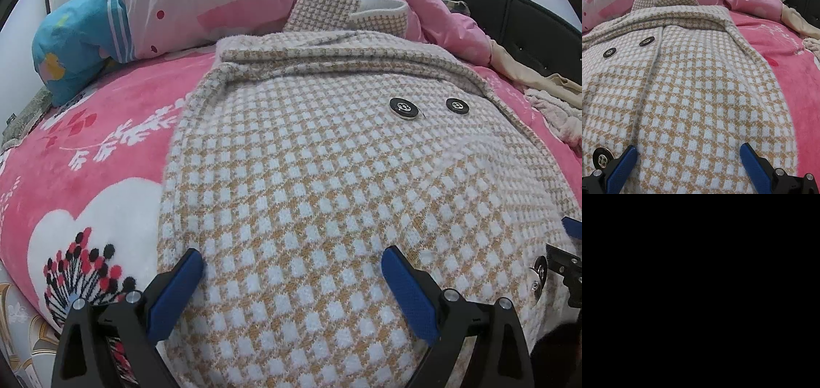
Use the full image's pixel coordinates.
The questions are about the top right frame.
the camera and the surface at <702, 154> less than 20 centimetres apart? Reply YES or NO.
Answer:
YES.
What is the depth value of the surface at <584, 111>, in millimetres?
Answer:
95
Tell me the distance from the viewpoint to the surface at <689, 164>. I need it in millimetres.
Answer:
89
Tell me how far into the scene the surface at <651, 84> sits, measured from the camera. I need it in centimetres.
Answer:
12.7
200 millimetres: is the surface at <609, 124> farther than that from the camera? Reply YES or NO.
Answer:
NO.
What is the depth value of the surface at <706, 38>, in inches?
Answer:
7.8
